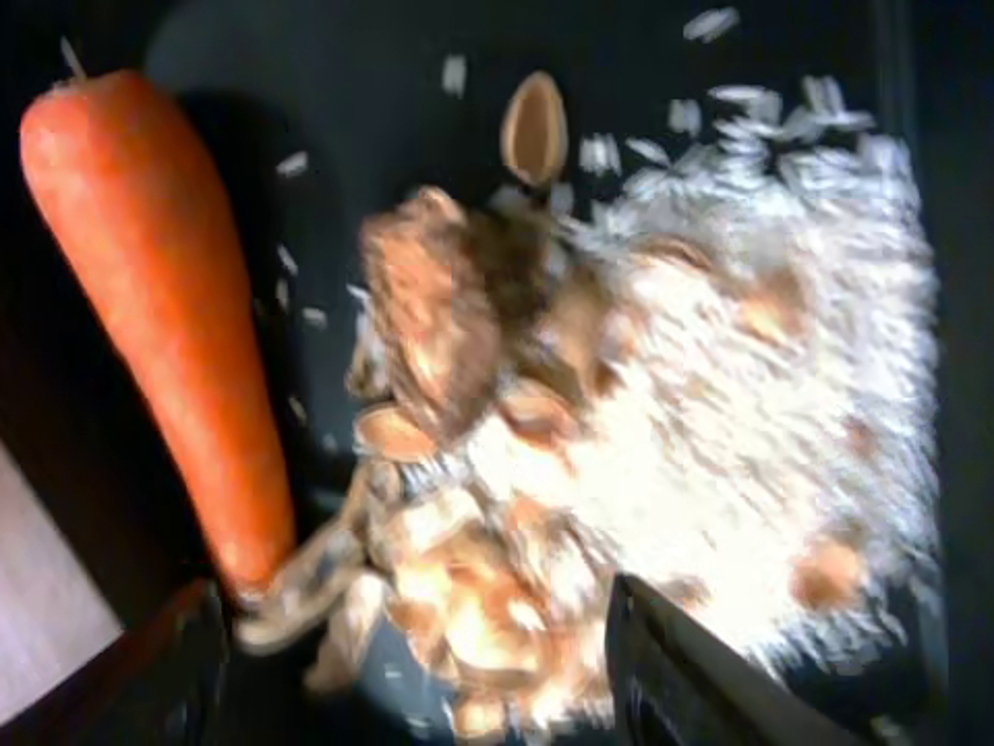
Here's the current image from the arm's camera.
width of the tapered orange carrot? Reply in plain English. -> The tapered orange carrot measures 2.9 centimeters across.
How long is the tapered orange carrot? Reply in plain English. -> The estimated length of the tapered orange carrot is 10.2 centimeters.
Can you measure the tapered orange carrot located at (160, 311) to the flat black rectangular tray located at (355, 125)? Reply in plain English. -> The Euclidean distance from the tapered orange carrot to the flat black rectangular tray measures 5.4 centimeters.
